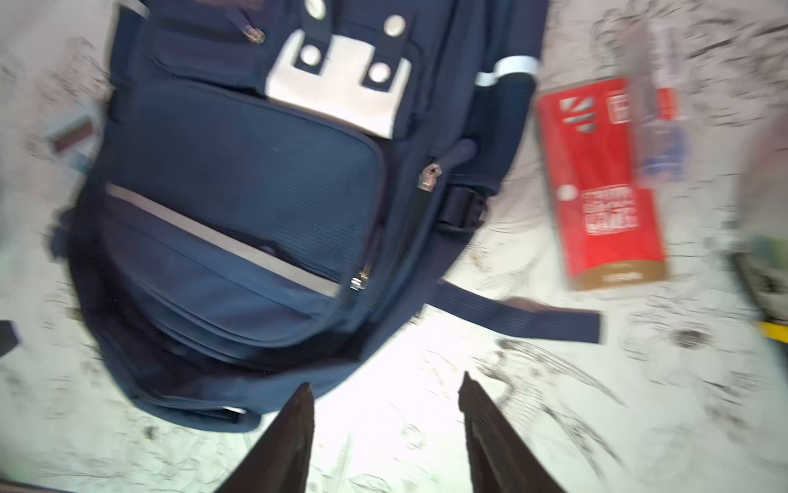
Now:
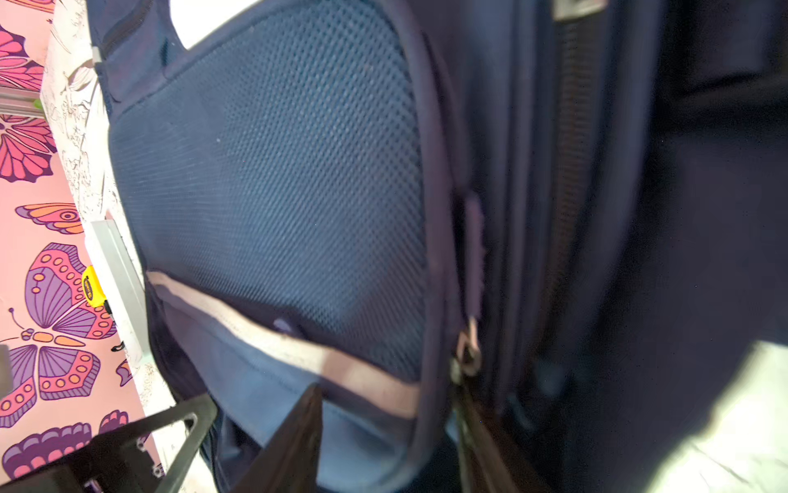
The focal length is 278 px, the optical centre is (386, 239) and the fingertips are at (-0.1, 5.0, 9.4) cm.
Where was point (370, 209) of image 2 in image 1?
[343, 215]
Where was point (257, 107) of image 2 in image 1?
[305, 151]
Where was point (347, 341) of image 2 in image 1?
[304, 264]
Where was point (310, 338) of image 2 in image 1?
[282, 259]
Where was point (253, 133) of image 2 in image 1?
[294, 157]
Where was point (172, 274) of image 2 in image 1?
[151, 197]
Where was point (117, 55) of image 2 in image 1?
[183, 41]
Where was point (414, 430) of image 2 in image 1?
[328, 305]
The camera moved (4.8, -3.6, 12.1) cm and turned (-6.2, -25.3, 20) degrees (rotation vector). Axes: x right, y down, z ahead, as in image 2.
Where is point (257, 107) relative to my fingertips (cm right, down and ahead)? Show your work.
Match in image 1: (305, 151)
Lens distortion: small
Corrected for the turn = (305, 151) rotated by (6.2, 25.3, -20) degrees = (397, 134)
Shift in x = 397 - 257 = 140 px
Pixels from centre = 397 - 386 = 11 px
Depth = (focal length * move right - pixels from centre * move ahead) / shift = (278 * 4.8 - 11 * 12.1) / 140 = (1334.4 - 133.1) / 140 = 1201.3 / 140 = 8.6 cm
Right of the camera ≈ -4.0 cm
Down from the camera ≈ -3.8 cm
Offset = (right, down, depth) - fingertips = (-4.0, -3.8, 8.6) - (-0.1, 5.0, 9.4) = (-3.9, -8.8, -0.8) cm
Would the fingertips close on that exact spot? no
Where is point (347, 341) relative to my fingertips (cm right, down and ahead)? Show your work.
Match in image 1: (304, 264)
Lens distortion: small
Corrected for the turn = (304, 264) rotated by (6.2, 25.3, -20) degrees = (435, 238)
Shift in y = 238 - 341 = -103 px
Pixels from centre = 238 - 239 = -1 px
Depth = (focal length * move down - pixels from centre * move ahead) / shift = (278 * (-3.6) - (-1) * 12.1) / (-103) = (-1000.8 - (-12.1)) / (-103) = -988.7 / (-103) = 9.6 cm
Right of the camera ≈ -1.4 cm
Down from the camera ≈ 3.3 cm
Offset = (right, down, depth) - fingertips = (-1.4, 3.3, 9.6) - (-0.1, 5.0, 9.4) = (-1.3, -1.7, 0.2) cm
Would the fingertips close on that exact spot? maybe
